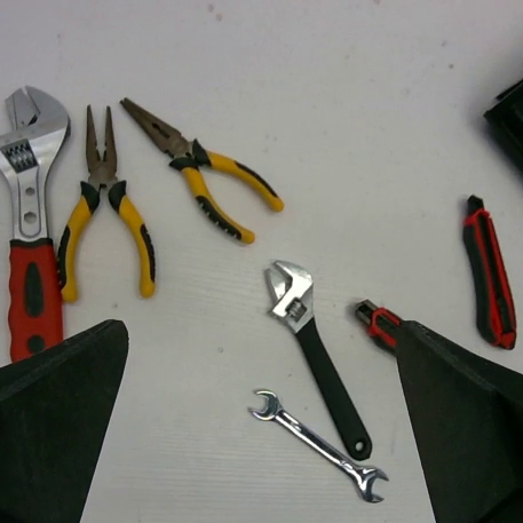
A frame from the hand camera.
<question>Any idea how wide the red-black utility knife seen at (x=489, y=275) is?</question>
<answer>33 millimetres</answer>
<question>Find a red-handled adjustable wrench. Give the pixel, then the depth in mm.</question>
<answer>(x=29, y=229), 334 millimetres</answer>
